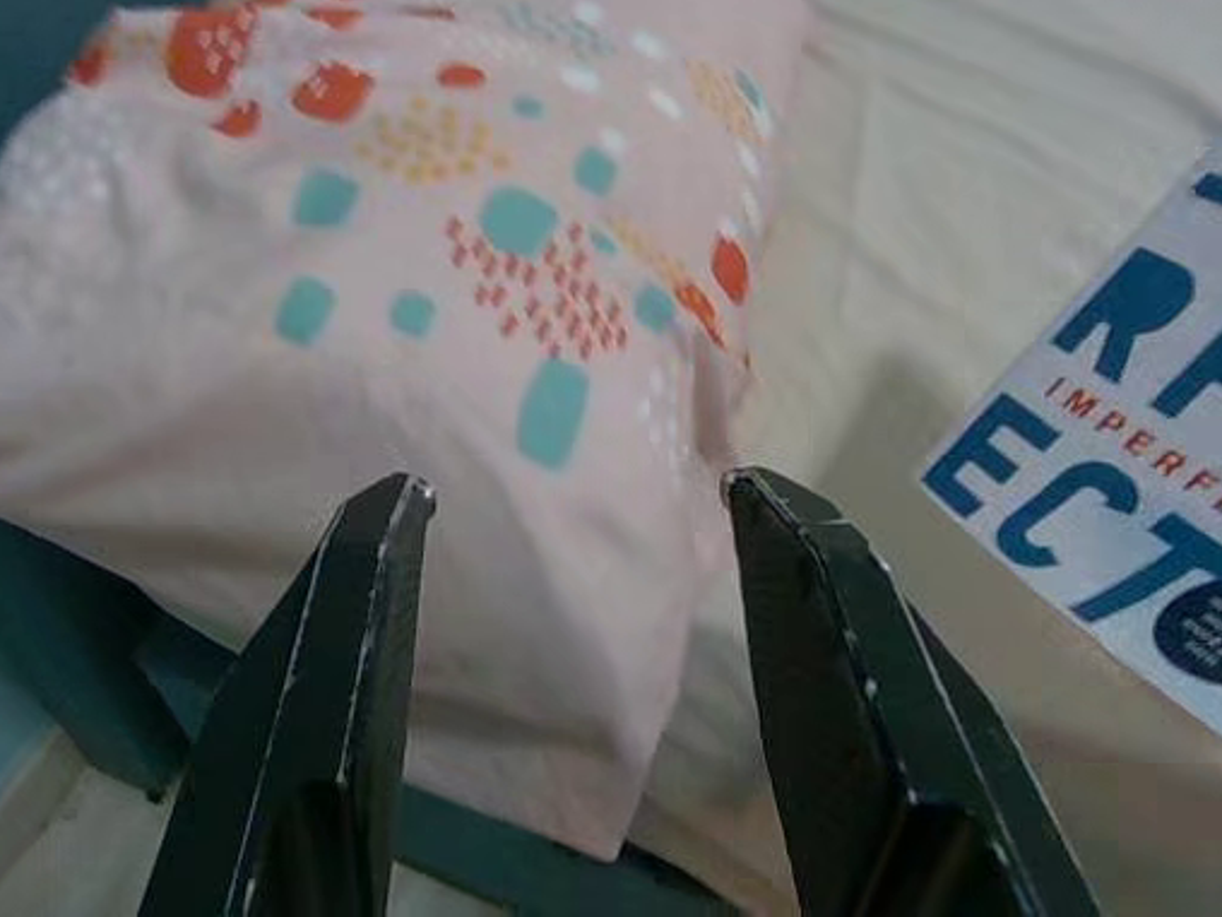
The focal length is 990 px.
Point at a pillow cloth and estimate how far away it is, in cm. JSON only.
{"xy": [414, 205], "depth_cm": 35.2}
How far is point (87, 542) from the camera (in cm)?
37.2
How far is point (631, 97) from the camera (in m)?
0.437
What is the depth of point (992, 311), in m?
0.499
